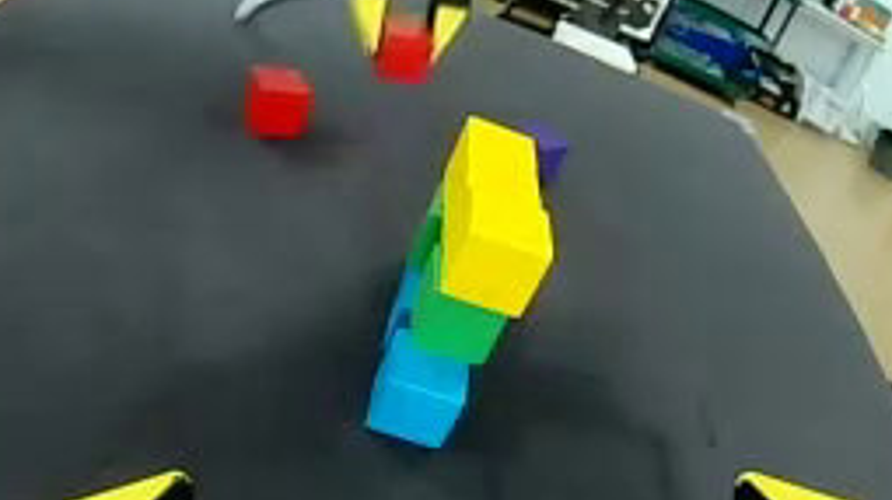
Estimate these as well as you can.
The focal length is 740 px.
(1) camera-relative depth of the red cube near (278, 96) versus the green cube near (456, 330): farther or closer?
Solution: Farther.
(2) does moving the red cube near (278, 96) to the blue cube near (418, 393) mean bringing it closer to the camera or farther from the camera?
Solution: Closer.
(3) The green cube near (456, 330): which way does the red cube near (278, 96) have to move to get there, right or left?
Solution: Right.
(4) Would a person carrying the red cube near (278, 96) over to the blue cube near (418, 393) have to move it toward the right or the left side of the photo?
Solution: Right.
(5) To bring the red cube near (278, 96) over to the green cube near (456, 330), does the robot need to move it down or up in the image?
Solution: Down.
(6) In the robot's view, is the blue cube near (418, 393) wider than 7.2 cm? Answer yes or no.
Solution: No.
